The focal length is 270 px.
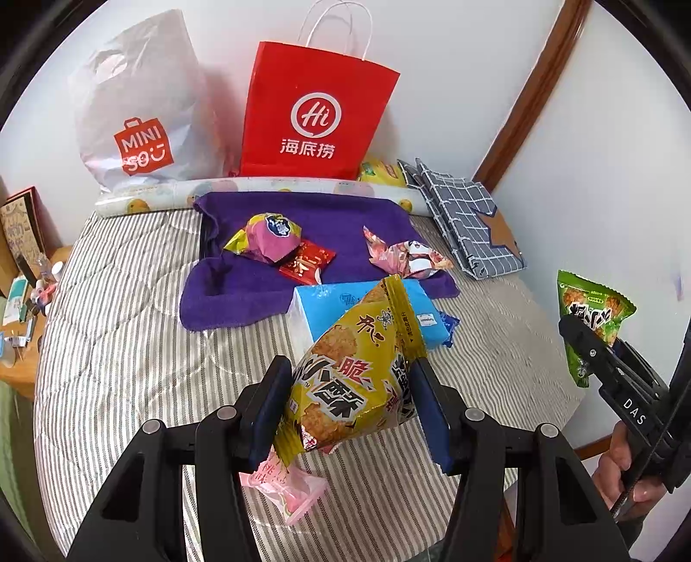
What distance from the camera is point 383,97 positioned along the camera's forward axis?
0.358 m

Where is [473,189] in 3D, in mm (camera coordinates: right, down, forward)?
(331, -280, 617)

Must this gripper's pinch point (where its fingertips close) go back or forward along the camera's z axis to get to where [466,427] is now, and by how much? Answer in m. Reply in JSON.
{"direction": "back", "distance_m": 0.065}

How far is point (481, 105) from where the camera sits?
0.510 meters

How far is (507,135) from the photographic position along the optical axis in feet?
1.884

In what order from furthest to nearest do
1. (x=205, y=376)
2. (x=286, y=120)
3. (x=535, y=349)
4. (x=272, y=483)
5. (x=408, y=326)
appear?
1. (x=535, y=349)
2. (x=286, y=120)
3. (x=205, y=376)
4. (x=272, y=483)
5. (x=408, y=326)

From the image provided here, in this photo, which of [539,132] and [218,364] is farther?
[539,132]

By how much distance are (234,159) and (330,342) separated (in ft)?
1.639

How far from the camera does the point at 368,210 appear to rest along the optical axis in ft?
1.537

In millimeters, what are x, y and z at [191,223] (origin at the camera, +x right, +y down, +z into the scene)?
(-241, -108, 342)

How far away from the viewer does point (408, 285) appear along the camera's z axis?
1.009 ft

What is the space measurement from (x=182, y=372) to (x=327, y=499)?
7.17 inches

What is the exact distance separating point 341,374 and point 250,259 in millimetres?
272

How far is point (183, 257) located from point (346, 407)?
0.320 m

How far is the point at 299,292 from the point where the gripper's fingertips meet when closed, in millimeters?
138

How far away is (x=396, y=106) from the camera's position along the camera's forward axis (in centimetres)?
48.5

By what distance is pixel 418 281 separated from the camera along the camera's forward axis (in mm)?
352

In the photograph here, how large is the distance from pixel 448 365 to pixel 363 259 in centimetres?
19.6

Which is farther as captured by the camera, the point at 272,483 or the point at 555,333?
the point at 555,333

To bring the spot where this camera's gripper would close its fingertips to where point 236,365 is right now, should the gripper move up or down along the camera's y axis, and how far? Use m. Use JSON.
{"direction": "down", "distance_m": 0.036}

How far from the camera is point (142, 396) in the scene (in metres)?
0.184

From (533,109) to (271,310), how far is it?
32.93 inches

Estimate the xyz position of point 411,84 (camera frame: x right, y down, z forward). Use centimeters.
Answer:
(13.6, -46.3, 44.2)

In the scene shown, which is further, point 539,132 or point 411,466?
point 539,132

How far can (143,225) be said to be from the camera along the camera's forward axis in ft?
1.009

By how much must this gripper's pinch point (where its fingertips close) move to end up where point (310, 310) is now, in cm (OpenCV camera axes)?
(-3.6, -2.0, 11.1)

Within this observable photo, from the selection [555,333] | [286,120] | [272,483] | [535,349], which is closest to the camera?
[272,483]
